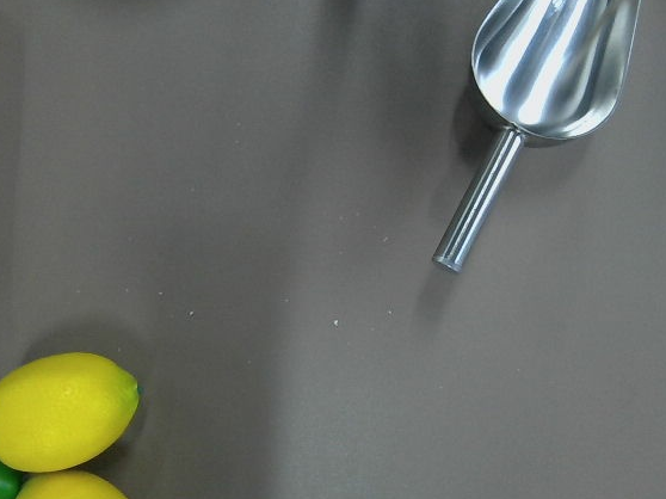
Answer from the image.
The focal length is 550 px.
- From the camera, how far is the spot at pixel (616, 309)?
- 0.373 m.
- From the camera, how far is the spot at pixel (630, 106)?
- 0.372 m.
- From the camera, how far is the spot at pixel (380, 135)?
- 0.374 m.
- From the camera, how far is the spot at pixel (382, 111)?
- 0.374 m.
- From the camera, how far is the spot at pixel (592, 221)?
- 0.373 m.
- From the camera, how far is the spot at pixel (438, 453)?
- 0.375 m.
